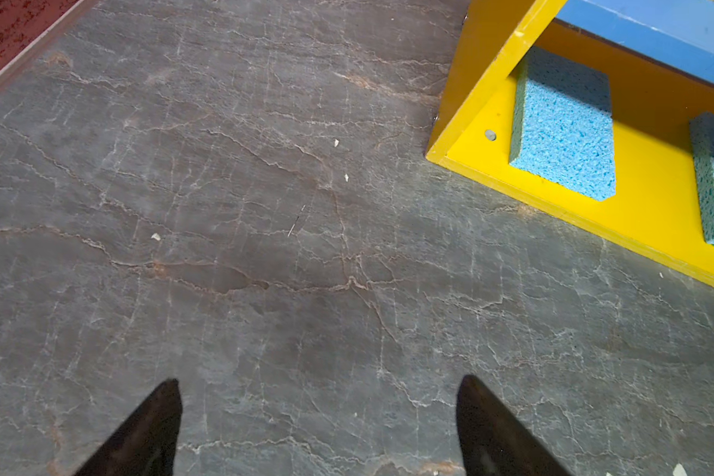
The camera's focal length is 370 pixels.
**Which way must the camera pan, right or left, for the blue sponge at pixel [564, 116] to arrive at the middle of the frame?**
right

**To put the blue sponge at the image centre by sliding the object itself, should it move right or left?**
left

